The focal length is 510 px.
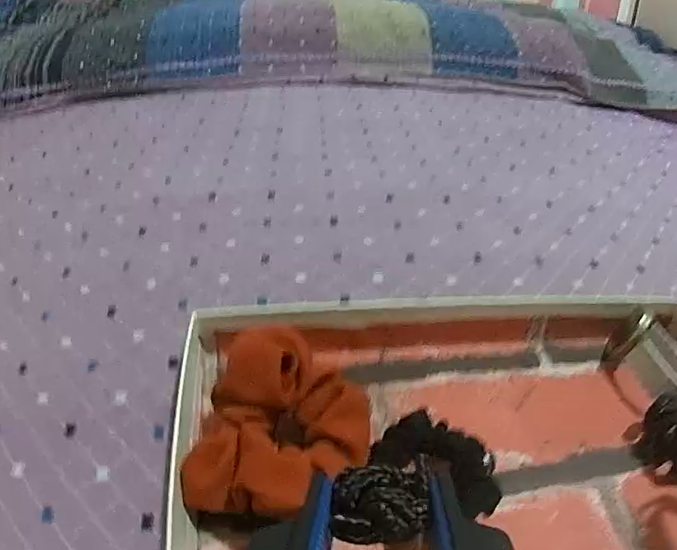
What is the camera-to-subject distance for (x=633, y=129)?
0.80m

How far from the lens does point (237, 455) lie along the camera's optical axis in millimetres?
189

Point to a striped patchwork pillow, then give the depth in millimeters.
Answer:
(253, 42), 797 millimeters

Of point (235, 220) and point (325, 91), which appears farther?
point (325, 91)

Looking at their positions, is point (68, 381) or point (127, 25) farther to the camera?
point (127, 25)

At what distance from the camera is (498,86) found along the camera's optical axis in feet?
2.81

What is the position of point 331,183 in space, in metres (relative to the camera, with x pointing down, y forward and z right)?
(-0.088, 0.485, -0.007)

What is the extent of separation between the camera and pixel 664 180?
595mm

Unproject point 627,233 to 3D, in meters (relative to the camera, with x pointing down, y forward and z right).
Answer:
(-0.050, 0.447, 0.283)

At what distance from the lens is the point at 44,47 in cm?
78.1

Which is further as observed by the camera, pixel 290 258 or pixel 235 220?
pixel 235 220

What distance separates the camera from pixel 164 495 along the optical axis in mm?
213

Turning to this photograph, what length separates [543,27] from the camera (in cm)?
90.1

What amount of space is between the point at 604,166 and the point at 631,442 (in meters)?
0.47

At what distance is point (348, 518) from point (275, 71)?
811 millimetres

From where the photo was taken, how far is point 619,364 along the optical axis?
11.71 inches

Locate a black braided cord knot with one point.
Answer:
(381, 502)

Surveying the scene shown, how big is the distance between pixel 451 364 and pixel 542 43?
0.84 meters

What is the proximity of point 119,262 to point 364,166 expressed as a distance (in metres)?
0.27

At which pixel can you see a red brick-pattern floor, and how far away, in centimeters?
(181, 438), 20.6 centimeters
